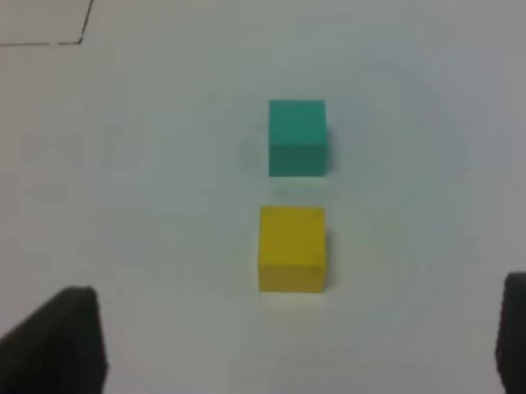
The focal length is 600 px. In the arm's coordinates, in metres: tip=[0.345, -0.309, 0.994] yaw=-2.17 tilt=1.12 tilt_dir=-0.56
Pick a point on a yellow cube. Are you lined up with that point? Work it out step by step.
Yellow cube: at (293, 248)
Spot straight below the gripper: below the picture
Offset right in the picture ≈ 0.003 m
Offset up in the picture ≈ 0.139 m
Picture right, in the arm's axes = (cos(yaw), sin(yaw)) = (cos(-2.17), sin(-2.17)) = (-0.564, -0.826)
Picture up, in the arm's axes = (-sin(yaw), cos(yaw)) = (0.826, -0.564)
Move = offset right * picture right + offset up * picture up = 0.003 * (-0.564, -0.826) + 0.139 * (0.826, -0.564) = (0.113, -0.081) m
Target = tip + move = (0.345, -0.309) + (0.113, -0.081) = (0.458, -0.390) m
Length of the move = sqrt(0.113^2 + (-0.081)^2) = 0.139 m
Lined up (within 0.02 m)? 0.139 >= 0.02, so no
